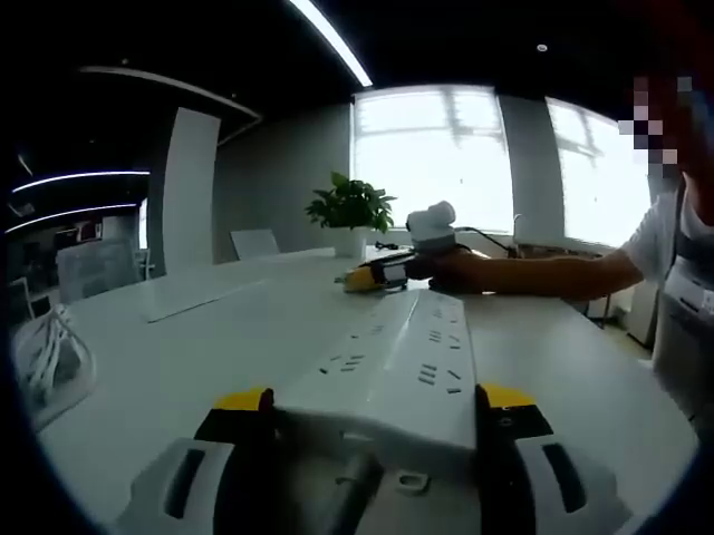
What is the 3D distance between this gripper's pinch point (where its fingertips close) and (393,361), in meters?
0.022

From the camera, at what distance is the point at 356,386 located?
0.094 m

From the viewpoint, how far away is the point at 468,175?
6.958 feet

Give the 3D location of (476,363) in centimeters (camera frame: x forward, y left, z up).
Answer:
(15.8, -8.3, -6.4)

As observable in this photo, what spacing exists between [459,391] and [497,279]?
11.96 inches

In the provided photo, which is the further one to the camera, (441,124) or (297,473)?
(441,124)

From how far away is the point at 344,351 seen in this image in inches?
5.19

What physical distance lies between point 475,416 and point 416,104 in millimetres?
2909

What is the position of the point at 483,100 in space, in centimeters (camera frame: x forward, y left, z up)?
(184.4, -131.1, 201.6)

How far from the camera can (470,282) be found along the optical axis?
36.0 cm

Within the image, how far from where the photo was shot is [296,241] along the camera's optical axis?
2.734 metres

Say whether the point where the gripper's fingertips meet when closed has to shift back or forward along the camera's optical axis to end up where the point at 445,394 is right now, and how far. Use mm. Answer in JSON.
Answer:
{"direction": "back", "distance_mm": 30}

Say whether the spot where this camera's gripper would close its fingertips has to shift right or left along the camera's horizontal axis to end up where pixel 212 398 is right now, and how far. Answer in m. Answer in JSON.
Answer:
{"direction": "left", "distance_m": 0.095}

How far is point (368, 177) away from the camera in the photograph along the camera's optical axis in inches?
96.75

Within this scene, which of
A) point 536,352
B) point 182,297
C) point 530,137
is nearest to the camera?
point 536,352

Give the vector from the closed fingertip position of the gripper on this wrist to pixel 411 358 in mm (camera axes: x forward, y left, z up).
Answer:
(-6, -26, 9)

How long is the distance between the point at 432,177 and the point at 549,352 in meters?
2.433

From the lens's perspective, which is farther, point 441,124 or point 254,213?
point 254,213

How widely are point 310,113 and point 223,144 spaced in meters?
1.646

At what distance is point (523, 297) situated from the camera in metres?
0.325

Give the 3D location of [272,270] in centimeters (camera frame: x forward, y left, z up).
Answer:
(67.2, 28.3, 2.9)

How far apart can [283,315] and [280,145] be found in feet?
10.090

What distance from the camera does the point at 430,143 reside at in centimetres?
216.2

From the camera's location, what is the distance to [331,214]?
967 mm

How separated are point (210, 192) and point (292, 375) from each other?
292.2 centimetres

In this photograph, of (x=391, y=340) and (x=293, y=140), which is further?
(x=293, y=140)

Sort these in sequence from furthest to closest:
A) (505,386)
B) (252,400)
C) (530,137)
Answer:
(530,137) → (505,386) → (252,400)
